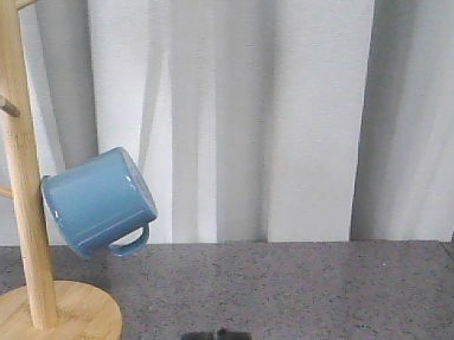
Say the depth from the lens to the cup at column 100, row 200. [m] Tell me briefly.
0.45 m, roughly.
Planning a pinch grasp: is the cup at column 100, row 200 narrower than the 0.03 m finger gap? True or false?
false
